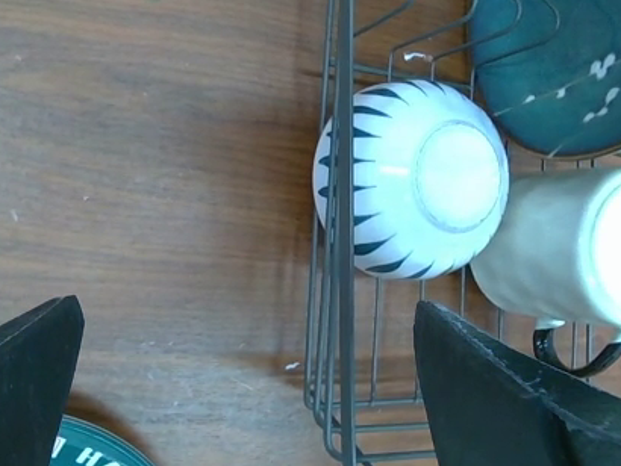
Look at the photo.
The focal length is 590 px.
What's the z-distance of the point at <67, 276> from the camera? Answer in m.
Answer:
Depth: 0.297 m.
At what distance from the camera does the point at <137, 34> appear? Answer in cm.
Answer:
30.6 cm, roughly.
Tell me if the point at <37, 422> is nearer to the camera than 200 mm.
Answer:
yes
